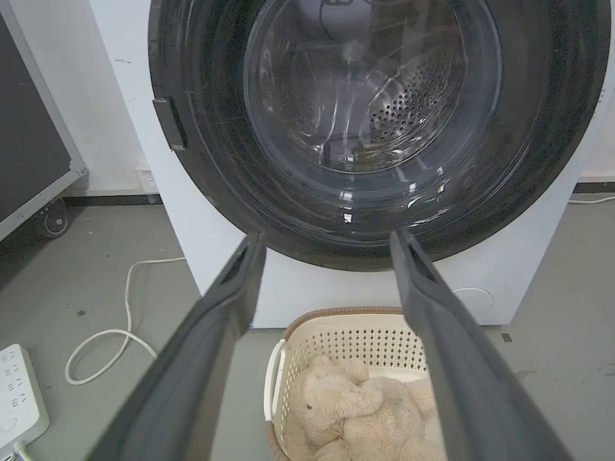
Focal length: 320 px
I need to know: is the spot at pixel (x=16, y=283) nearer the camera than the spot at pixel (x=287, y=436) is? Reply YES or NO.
NO

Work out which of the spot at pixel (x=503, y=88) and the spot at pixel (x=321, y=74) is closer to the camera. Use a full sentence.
Between the spot at pixel (x=321, y=74) and the spot at pixel (x=503, y=88), the nearer to the camera turns out to be the spot at pixel (x=503, y=88).

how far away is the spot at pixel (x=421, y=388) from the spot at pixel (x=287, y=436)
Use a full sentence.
The actual distance between the spot at pixel (x=287, y=436) and the spot at pixel (x=421, y=388) is close to 217 millimeters.

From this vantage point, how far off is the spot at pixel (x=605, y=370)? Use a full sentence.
From where the picture was taken, the spot at pixel (x=605, y=370) is about 533 millimeters away.

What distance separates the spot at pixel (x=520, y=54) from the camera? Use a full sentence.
Seen from the camera, the spot at pixel (x=520, y=54) lies at a depth of 308 millimeters.

